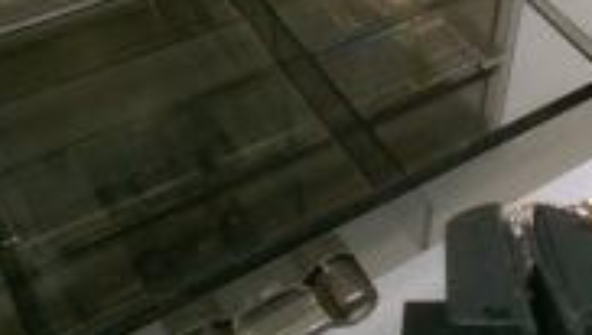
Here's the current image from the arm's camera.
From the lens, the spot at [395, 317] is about 21.5 cm away.
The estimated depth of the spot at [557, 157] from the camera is 15.1 cm.
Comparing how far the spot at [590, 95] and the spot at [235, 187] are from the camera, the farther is the spot at [235, 187].
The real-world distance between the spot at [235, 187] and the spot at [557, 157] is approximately 9.6 cm.
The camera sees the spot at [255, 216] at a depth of 22.0 cm.
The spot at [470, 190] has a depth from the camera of 14.0 cm.
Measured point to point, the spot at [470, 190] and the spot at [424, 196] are 1.3 cm apart.
